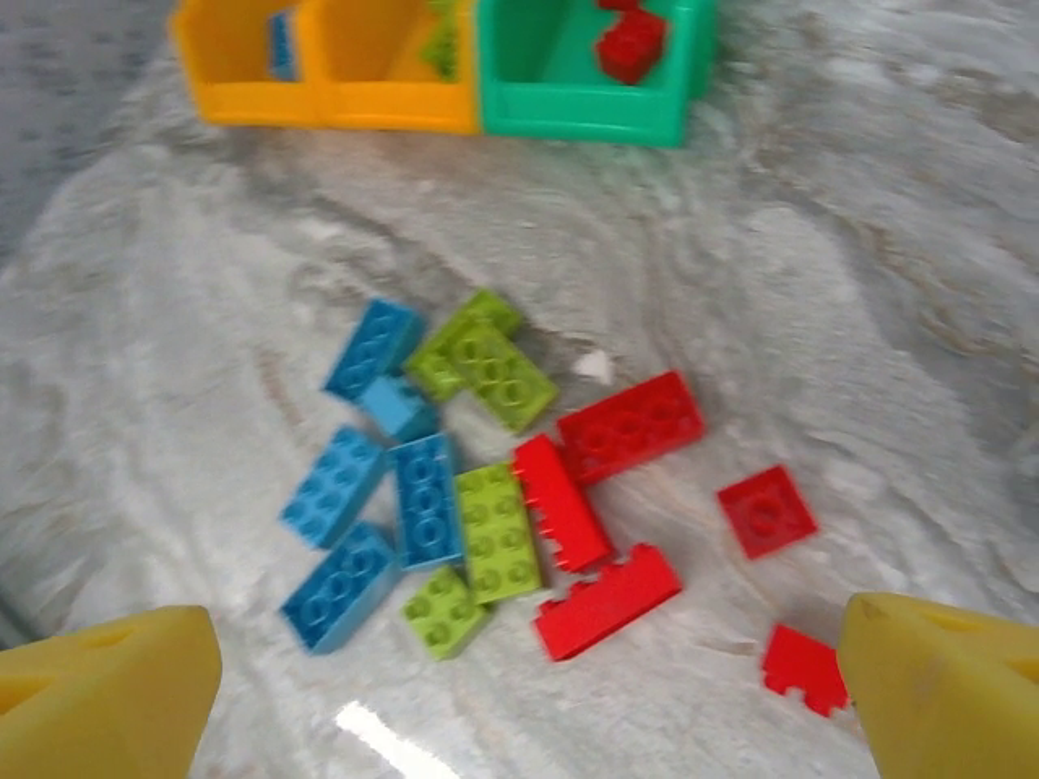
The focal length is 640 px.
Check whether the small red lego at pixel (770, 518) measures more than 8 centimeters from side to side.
Nope
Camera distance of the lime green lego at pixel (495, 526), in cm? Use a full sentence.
From where the picture was taken, the lime green lego at pixel (495, 526) is about 30.5 centimeters away.
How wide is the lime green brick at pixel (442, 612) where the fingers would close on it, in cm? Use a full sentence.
Measured across, the lime green brick at pixel (442, 612) comes to 3.2 centimeters.
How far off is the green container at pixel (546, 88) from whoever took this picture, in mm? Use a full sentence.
From the lens, the green container at pixel (546, 88) is about 353 millimeters away.
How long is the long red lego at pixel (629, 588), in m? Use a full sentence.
The span of the long red lego at pixel (629, 588) along its longest direction is 0.062 meters.
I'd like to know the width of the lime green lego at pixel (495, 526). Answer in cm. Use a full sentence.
In reality, the lime green lego at pixel (495, 526) is 3.2 centimeters wide.
